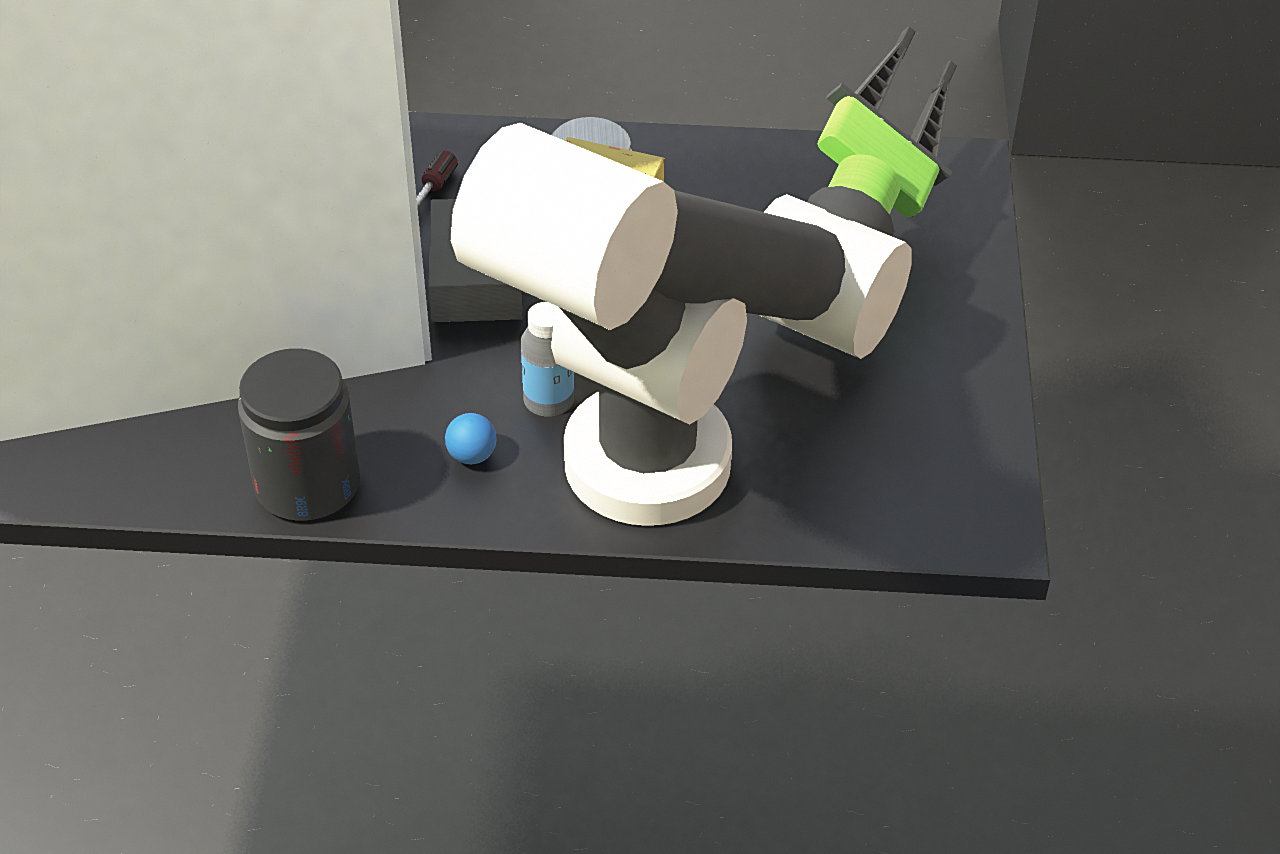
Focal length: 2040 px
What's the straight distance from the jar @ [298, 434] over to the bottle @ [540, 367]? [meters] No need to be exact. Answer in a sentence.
The real-world distance between the jar @ [298, 434] and the bottle @ [540, 367] is approximately 0.2 m.
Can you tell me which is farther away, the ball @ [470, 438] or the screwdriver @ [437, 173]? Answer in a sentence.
In terms of distance to the camera, between the ball @ [470, 438] and the screwdriver @ [437, 173] the larger belongs to the screwdriver.
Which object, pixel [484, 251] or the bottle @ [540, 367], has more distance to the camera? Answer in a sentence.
Measured from the camera, the farther of pixel [484, 251] and the bottle @ [540, 367] is the bottle @ [540, 367].
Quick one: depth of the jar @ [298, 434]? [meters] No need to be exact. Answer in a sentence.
The jar @ [298, 434] appears at a camera distance of 1.6 m.
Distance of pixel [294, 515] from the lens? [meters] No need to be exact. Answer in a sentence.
Pixel [294, 515] appears at a camera distance of 1.7 m.
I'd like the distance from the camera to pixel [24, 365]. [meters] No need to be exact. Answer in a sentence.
The camera's distance to pixel [24, 365] comes out to 1.7 m.
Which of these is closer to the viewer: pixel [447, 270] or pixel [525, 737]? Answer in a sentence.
Looking at pixel [447, 270] and pixel [525, 737], the camera sits closer to pixel [447, 270].
